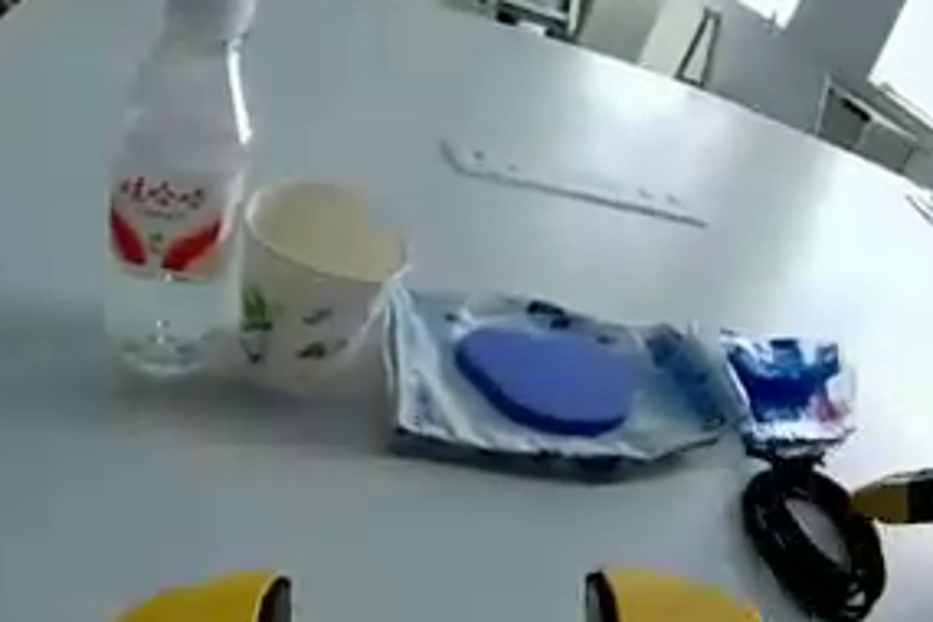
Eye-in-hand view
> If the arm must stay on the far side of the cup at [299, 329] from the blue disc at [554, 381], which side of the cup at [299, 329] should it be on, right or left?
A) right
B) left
B)
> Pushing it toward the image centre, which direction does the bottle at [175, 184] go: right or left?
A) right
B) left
A)
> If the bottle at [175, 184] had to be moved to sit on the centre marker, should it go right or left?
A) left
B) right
B)
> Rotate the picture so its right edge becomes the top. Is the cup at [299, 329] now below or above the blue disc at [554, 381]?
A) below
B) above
A)
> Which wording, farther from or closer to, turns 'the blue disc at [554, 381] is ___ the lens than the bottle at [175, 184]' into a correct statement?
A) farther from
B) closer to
A)
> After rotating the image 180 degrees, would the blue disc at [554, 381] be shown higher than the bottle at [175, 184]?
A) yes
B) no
A)
